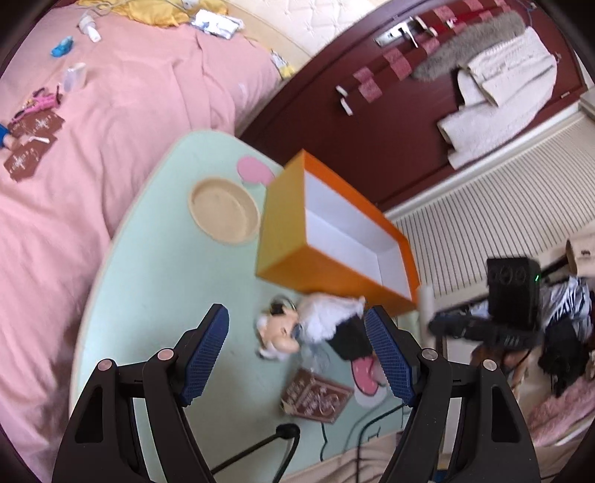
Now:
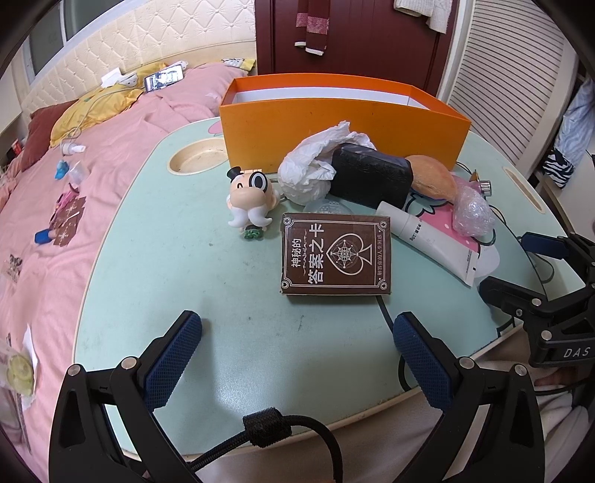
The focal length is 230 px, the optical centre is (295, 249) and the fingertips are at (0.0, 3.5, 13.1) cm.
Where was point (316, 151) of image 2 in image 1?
[338, 319]
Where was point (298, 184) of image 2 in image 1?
[315, 340]
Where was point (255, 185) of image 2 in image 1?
[295, 337]
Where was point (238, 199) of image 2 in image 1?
[280, 345]
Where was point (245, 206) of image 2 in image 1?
[281, 350]
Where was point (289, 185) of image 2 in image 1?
[310, 339]
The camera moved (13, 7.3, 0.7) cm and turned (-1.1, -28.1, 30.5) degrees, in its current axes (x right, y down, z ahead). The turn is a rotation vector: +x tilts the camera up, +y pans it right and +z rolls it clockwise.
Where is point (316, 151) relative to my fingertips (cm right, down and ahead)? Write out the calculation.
Same point in image 1: (338, 319)
Lens distortion: small
With the camera's turn undone = (338, 319) rotated by (1.1, 28.1, -30.5) degrees = (515, 258)
Shift in x = 515 - 316 = 199 px
Pixels from centre = 515 - 295 = 220 px
Depth = (focal length * move right - pixels from centre * move ahead) / shift = (230 * 13 - 220 * 0.7) / 199 = (2990 - 154) / 199 = 2836 / 199 = 14.3 cm
Right of the camera: about 1.4 cm
Down from the camera: about -6.5 cm
From the fingertips = (right, down, depth) - fingertips = (1.4, -6.5, 14.3) - (0.0, 3.5, 13.1) = (1.4, -10.0, 1.2) cm
Would the fingertips close on that exact spot? no
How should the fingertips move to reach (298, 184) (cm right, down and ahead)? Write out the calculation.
Same point in image 1: (315, 340)
Lens distortion: small
With the camera's turn undone = (315, 340) rotated by (1.1, 28.1, -30.5) degrees = (497, 294)
Shift in x = 497 - 298 = 199 px
Pixels from centre = 497 - 295 = 202 px
Depth = (focal length * move right - pixels from centre * move ahead) / shift = (230 * 13 - 202 * 0.7) / 199 = (2990 - 141.4) / 199 = 2848.6 / 199 = 14.3 cm
Right of the camera = (x - centre x) * depth / focal length = (298 - 295) * 14.3 / 230 = 0.2 cm
Down from the camera = (y - centre y) * depth / focal length = (184 - 249) * 14.3 / 230 = -4.0 cm
From the fingertips = (right, down, depth) - fingertips = (0.2, -4.0, 14.3) - (0.0, 3.5, 13.1) = (0.2, -7.5, 1.2) cm
Would the fingertips close on that exact spot? no
